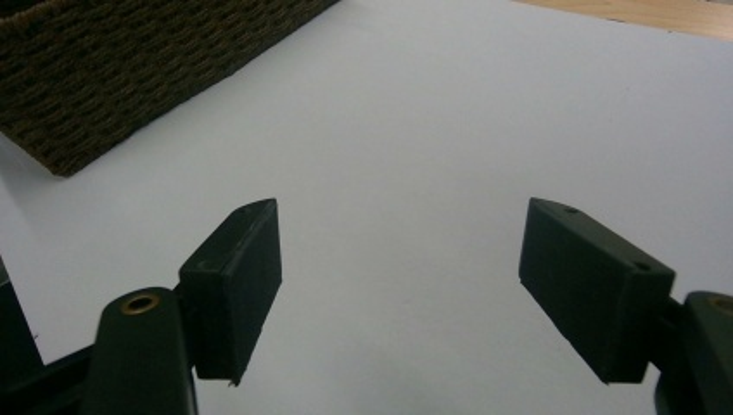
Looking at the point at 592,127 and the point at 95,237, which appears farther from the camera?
the point at 95,237

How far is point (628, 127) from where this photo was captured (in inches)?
10.38

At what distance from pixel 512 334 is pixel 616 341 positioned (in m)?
0.133

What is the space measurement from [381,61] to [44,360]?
0.347 meters

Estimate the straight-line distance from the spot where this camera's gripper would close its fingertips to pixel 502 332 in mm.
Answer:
120

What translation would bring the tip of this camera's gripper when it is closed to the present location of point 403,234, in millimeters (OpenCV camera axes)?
(16, 11, 131)

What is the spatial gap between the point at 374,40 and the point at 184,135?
21.1cm

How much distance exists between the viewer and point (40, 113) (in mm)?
307

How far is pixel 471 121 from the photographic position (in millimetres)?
294

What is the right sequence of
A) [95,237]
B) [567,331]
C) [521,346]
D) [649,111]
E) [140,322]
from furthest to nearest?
[95,237], [649,111], [521,346], [567,331], [140,322]

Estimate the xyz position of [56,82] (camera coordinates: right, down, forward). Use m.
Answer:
(-0.253, -0.102, 0.304)

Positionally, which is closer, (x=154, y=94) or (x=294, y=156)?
(x=294, y=156)

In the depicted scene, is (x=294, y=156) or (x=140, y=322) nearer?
(x=140, y=322)

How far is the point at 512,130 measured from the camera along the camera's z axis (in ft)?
0.922

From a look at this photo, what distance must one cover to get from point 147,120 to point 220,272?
1.196 feet

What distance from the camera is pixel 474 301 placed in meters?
0.209

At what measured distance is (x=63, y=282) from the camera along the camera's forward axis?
0.270 m

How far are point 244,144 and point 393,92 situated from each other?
0.138m

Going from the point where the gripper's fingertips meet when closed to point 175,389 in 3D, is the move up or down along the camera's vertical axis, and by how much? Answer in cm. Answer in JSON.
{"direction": "down", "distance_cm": 1.8}

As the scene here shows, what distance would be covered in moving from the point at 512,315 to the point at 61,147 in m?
0.385

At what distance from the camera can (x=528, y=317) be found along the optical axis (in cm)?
19.9

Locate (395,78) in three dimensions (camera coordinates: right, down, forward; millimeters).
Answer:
(27, -118, 344)

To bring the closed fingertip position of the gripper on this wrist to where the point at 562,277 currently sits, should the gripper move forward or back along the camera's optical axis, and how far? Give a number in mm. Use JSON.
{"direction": "back", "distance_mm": 26}

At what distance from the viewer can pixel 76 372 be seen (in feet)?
0.201

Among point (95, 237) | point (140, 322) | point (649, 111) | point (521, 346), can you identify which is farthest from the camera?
point (95, 237)

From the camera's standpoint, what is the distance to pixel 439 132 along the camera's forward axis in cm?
29.3

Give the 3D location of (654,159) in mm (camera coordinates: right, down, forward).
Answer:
(189, -31, 244)
